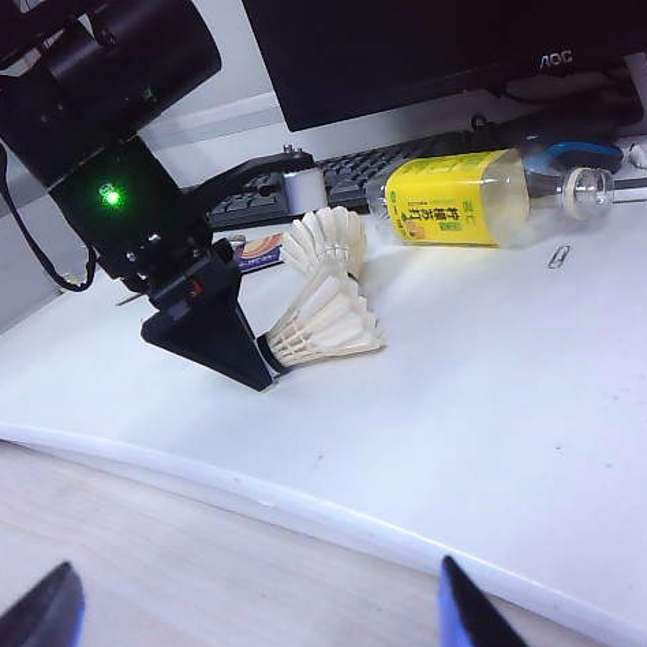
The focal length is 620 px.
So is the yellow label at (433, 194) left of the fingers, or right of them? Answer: Right
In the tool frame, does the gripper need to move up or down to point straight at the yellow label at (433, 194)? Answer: Down
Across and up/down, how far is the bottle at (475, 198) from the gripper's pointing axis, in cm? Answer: Right: 10.4 centimetres and down: 6.2 centimetres
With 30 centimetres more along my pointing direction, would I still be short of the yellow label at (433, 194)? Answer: Yes
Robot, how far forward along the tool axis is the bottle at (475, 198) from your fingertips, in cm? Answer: 33.5 centimetres
